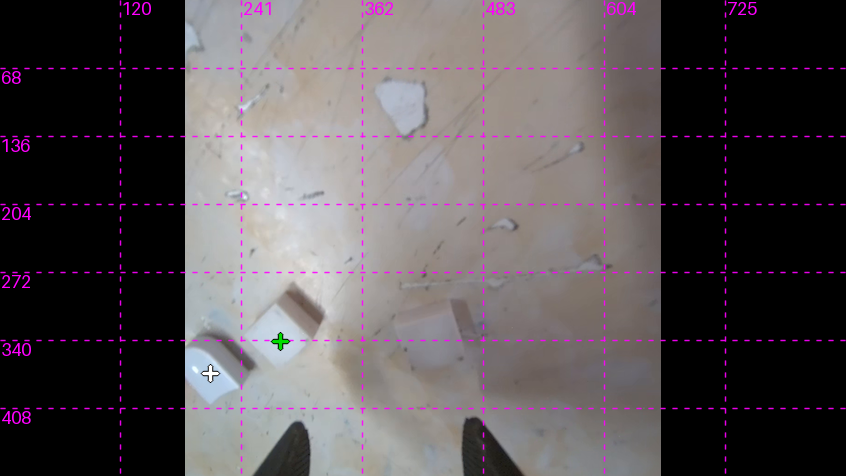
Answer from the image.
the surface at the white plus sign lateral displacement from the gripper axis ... left: 0.061 m
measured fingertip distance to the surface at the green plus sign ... 0.043 m
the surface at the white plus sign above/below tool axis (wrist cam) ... up: 0.007 m
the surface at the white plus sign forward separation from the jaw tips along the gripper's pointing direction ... 0.017 m
